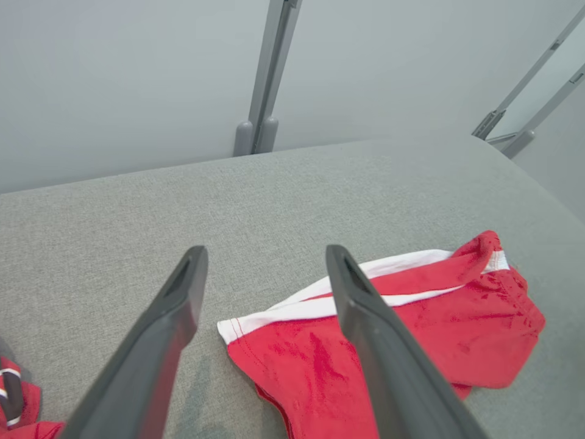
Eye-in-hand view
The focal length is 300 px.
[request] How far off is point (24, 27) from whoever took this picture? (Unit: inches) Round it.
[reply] 15
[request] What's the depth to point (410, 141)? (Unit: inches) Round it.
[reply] 22
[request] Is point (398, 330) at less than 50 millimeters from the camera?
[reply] No
